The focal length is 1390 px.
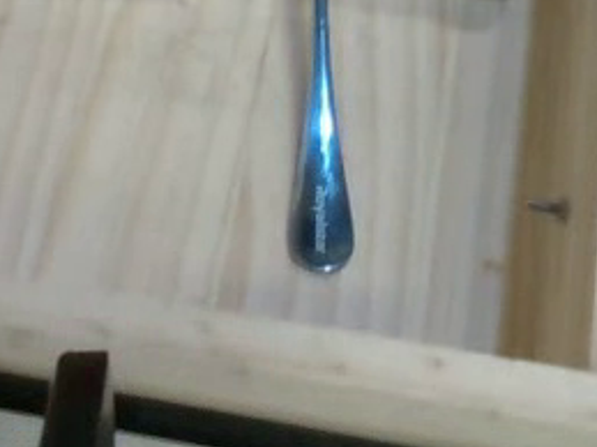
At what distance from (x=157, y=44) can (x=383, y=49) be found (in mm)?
80

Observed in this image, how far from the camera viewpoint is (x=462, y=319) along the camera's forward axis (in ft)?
1.498

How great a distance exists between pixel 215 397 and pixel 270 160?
0.395 ft

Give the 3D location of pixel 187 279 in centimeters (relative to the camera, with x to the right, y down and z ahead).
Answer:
(-3.6, 1.9, 46.0)

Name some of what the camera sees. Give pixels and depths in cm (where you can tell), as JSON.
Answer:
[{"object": "fork", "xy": [319, 8], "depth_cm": 48.9}, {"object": "drawer", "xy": [111, 342]}]

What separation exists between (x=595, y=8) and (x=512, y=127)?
7.0 cm

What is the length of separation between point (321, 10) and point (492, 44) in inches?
2.41

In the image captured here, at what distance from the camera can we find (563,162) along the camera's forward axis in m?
0.429

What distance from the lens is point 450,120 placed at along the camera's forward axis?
19.05 inches

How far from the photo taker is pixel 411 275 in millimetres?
462

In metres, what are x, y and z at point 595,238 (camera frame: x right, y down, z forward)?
(0.077, 0.004, 0.375)

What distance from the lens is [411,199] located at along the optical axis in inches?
18.59

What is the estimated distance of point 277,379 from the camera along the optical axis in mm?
360

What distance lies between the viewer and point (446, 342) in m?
0.454

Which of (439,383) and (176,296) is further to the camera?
(176,296)

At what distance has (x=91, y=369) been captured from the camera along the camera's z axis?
0.563 ft

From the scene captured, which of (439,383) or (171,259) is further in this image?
(171,259)
